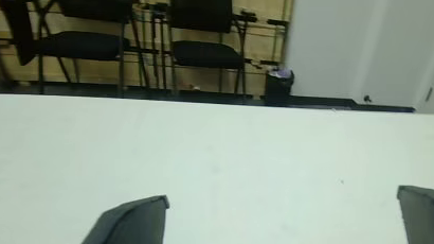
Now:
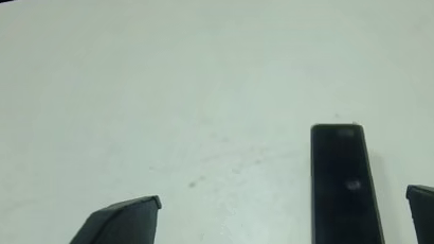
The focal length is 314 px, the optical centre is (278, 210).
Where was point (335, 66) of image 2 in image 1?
[307, 235]
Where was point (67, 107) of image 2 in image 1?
[65, 236]
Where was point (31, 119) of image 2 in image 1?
[29, 243]
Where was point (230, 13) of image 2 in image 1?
[231, 157]
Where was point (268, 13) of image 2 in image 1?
[263, 163]
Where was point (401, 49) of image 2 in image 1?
[365, 227]
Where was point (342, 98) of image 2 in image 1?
out of view
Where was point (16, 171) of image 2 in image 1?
out of view
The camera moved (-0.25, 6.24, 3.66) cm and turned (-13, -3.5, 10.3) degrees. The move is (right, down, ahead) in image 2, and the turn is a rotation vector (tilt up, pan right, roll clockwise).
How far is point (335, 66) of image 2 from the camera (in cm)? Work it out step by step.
Same point in image 1: (307, 235)
Lens distortion: small
With the camera's turn undone = (307, 235) rotated by (13, 3.5, -10.3) degrees = (324, 156)
Disparity in y = 156 - 66 = 90 px
Pixels from centre = 156 - 210 = -54 px
Depth = (focal length * move down - pixels from centre * move ahead) / disparity = (314 * 6.24 - (-54) * 3.66) / 90 = (1959.36 - (-197.64)) / 90 = 2157 / 90 = 24.0 cm
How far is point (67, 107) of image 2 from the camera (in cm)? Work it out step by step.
Same point in image 1: (65, 236)
Lens distortion: small
With the camera's turn undone = (65, 236) rotated by (13, 3.5, -10.3) degrees = (94, 200)
Disparity in y = 200 - 107 = 93 px
Pixels from centre = 200 - 210 = -10 px
Depth = (focal length * move down - pixels from centre * move ahead) / disparity = (314 * 6.24 - (-10) * 3.66) / 93 = (1959.36 - (-36.6)) / 93 = 1995.96 / 93 = 21.5 cm
